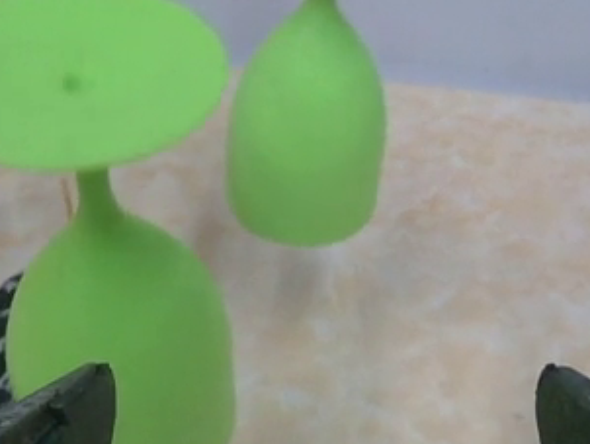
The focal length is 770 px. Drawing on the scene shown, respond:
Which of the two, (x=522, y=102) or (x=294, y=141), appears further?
(x=522, y=102)

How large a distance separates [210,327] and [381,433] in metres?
0.21

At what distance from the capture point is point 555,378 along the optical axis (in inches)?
5.20

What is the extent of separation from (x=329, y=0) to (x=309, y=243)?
4.63 inches

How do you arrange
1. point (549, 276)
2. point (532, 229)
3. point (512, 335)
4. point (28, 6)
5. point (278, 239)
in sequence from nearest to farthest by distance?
point (28, 6)
point (278, 239)
point (512, 335)
point (549, 276)
point (532, 229)

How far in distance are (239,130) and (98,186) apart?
14.4 cm

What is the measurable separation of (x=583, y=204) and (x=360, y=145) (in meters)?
0.30

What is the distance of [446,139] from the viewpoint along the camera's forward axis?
0.64 m

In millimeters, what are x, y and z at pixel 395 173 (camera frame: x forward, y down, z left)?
(605, -38, -80)

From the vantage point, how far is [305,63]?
0.34 m

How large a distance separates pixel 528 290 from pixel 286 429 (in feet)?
0.65

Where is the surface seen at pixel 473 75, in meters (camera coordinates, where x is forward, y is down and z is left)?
(0.712, -0.136, -0.167)

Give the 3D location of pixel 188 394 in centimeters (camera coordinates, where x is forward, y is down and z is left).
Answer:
(26.5, 6.0, 3.7)

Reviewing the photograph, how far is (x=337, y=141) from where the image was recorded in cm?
35.1

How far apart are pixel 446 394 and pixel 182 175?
0.27 metres

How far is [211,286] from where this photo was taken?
27.4 centimetres

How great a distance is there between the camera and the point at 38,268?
253mm

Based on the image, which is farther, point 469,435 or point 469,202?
point 469,202

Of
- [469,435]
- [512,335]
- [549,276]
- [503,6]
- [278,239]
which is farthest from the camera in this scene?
[503,6]

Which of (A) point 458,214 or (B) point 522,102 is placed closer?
(A) point 458,214

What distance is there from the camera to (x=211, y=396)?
0.28 metres

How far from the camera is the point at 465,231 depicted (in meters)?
0.56

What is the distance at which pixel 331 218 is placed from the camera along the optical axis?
0.38m
